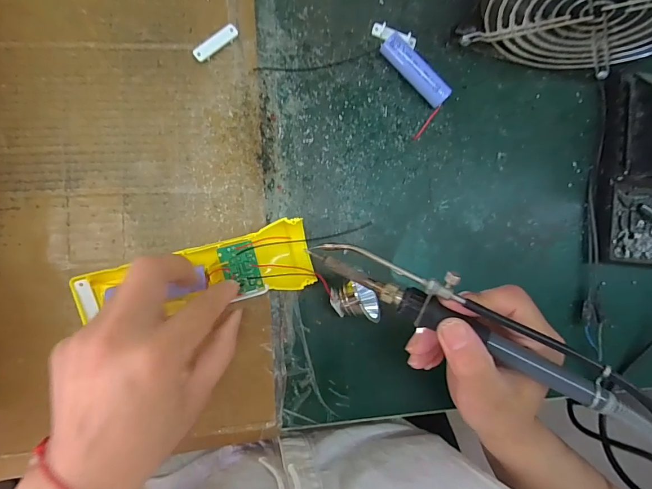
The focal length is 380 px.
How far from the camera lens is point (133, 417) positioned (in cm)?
17.8

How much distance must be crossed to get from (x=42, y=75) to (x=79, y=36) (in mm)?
38

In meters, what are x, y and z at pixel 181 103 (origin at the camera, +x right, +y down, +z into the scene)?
(-0.107, -0.104, 0.281)

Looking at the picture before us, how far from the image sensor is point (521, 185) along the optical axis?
1.059ft

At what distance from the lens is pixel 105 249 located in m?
0.275

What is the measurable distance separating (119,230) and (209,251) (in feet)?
0.234

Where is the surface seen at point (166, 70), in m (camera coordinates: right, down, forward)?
(-0.117, -0.127, 0.279)

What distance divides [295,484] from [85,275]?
0.636 ft

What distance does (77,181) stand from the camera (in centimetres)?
27.1

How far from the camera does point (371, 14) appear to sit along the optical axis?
30.5 centimetres

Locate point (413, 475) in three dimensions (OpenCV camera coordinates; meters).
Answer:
(0.056, 0.147, 0.247)

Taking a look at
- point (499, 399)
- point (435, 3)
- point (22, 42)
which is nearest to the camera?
point (499, 399)

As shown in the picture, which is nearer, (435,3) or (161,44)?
(161,44)

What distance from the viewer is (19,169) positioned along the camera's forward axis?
264 millimetres

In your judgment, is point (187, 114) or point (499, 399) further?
point (187, 114)

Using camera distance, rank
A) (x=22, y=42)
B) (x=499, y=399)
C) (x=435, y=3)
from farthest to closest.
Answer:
(x=435, y=3) > (x=22, y=42) > (x=499, y=399)

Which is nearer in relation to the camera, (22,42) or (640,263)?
(22,42)

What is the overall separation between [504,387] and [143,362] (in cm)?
19.0

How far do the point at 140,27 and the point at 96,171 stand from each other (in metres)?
0.109

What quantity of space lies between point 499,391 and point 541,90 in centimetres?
24.4

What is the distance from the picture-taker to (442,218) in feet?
1.041

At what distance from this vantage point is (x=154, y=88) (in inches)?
10.95

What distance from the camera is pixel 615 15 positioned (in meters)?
0.244
